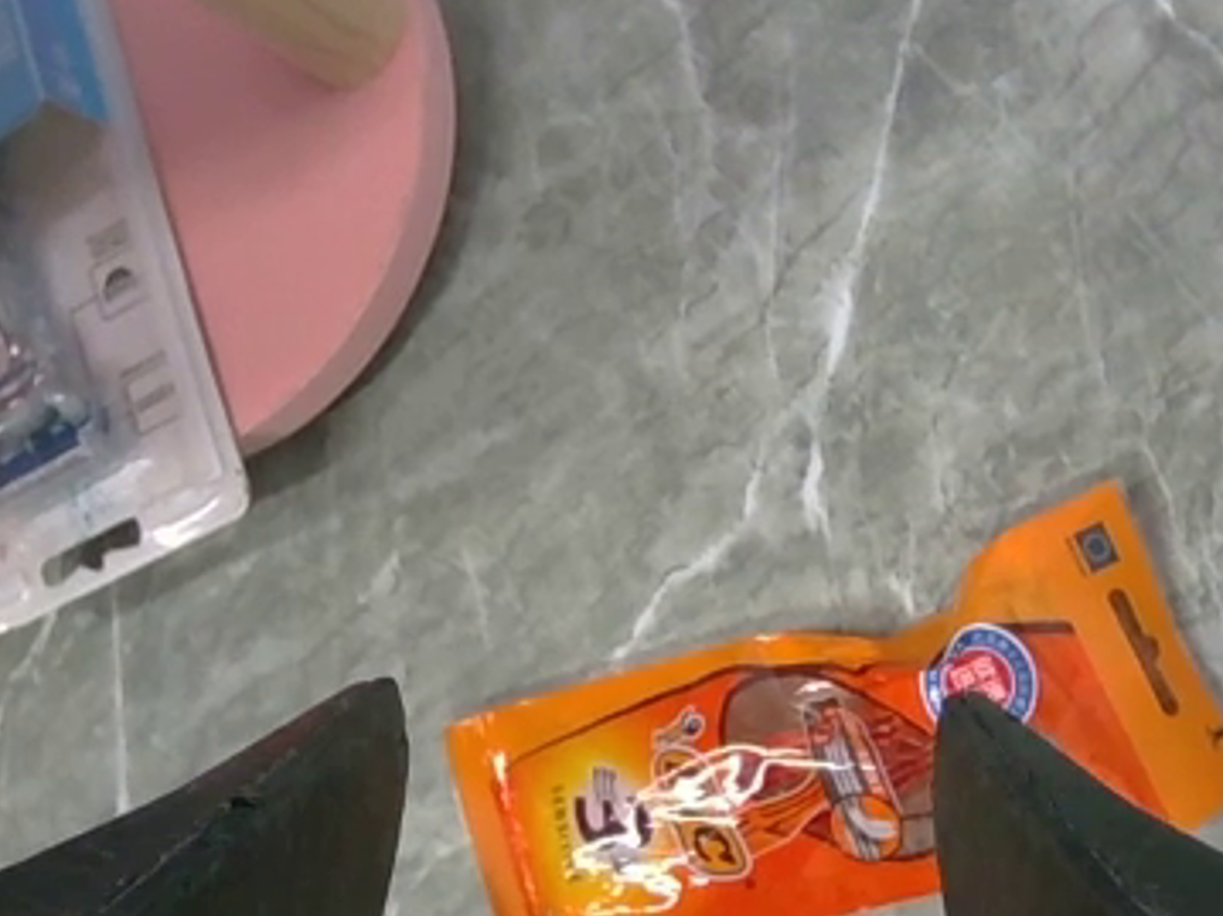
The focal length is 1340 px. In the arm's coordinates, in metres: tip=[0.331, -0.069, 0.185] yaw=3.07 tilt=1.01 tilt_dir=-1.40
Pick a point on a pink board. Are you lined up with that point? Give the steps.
Pink board: at (308, 188)
Going straight down, the gripper lands at: (956, 695)
Offset right in the image: about -0.161 m
Offset up in the image: about 0.130 m
Image right, in the arm's axes = (cos(yaw), sin(yaw)) = (cos(3.07), sin(3.07)) = (-0.997, 0.072)
Image up, in the arm's axes = (-sin(yaw), cos(yaw)) = (-0.072, -0.997)
Move = offset right * image right + offset up * image up = -0.161 * (-0.997, 0.072) + 0.130 * (-0.072, -0.997) = (0.151, -0.141) m
Goal = tip + move = (0.331, -0.069) + (0.151, -0.141) = (0.482, -0.210) m
Distance to move = sqrt(0.151^2 + (-0.141)^2) = 0.207 m
Lined up (within 0.02 m)? 0.207 >= 0.02, so no
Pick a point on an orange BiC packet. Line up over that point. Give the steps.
Orange BiC packet: at (723, 791)
Going straight down, the gripper lands at: (956, 695)
Offset right in the image: about -0.050 m
Offset up in the image: about -0.022 m
Image right, in the arm's axes = (cos(yaw), sin(yaw)) = (cos(3.07), sin(3.07)) = (-0.997, 0.072)
Image up, in the arm's axes = (-sin(yaw), cos(yaw)) = (-0.072, -0.997)
Move = offset right * image right + offset up * image up = -0.050 * (-0.997, 0.072) + (-0.022) * (-0.072, -0.997) = (0.051, 0.018) m
Goal = tip + move = (0.331, -0.069) + (0.051, 0.018) = (0.382, -0.051) m
Distance to move = sqrt(0.051^2 + 0.018^2) = 0.054 m
Lined up to begin with (within 0.02 m)? 0.054 >= 0.02, so no
